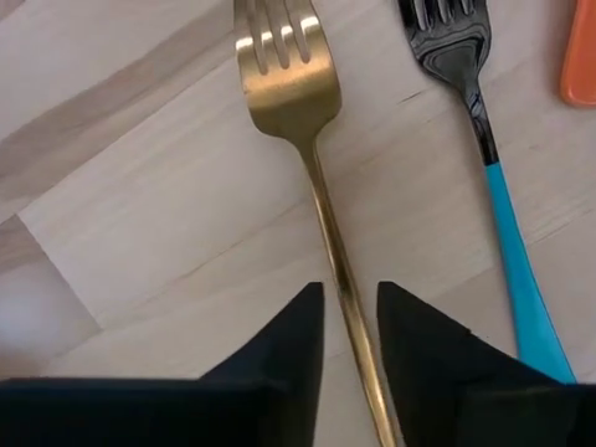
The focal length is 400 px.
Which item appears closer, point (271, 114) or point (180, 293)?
point (271, 114)

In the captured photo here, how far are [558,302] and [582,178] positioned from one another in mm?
38

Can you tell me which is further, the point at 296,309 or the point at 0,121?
the point at 0,121

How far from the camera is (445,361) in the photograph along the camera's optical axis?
0.207 feet

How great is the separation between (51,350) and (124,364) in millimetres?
26

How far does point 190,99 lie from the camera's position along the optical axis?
0.120m

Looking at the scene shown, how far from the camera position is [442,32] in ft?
0.362

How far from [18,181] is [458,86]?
13.7 cm

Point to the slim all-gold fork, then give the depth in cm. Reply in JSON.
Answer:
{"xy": [307, 137], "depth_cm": 11.4}

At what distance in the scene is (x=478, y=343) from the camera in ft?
0.226

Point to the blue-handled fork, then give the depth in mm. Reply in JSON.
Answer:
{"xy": [494, 174], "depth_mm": 113}

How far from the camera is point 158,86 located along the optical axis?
121 millimetres

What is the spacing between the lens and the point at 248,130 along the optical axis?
120 mm

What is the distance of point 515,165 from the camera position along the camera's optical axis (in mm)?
114

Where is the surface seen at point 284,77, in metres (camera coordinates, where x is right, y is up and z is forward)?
(-0.003, 0.038, 0.104)

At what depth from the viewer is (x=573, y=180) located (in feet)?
0.371

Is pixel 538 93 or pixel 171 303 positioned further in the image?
pixel 171 303

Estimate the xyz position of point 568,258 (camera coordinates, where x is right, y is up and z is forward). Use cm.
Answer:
(8.1, -1.1, 11.7)
